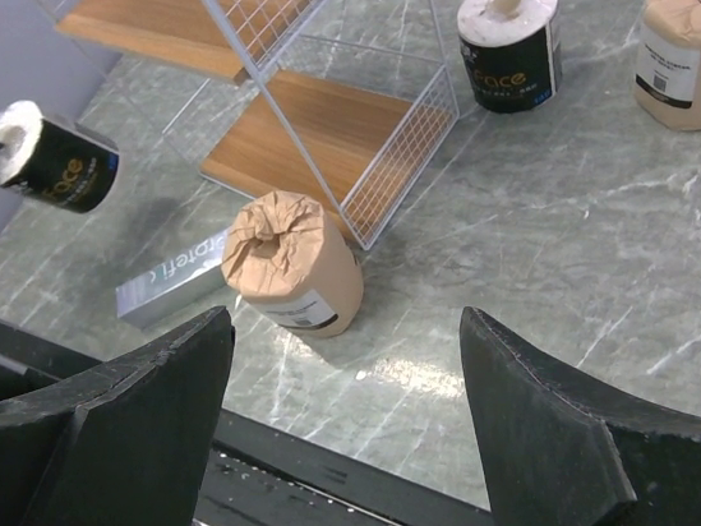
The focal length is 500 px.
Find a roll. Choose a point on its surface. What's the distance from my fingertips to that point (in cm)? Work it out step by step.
Where the fingertips would meet: at (344, 320), depth ≈ 14.9 cm
Roll: at (507, 17), depth ≈ 48.8 cm
Ahead = object depth − fingertip depth = 48.8 − 14.9 = 33.9 cm
Right of the fingertips ≈ 14.7 cm
Down from the fingertips ≈ -25.4 cm
Total distance = √(ahead² + right² + down²) = √(33.9² + 14.7² + (-25.4)²) = 44.8 cm
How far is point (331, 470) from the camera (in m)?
0.448
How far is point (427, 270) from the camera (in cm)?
50.7
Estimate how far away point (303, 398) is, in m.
0.489
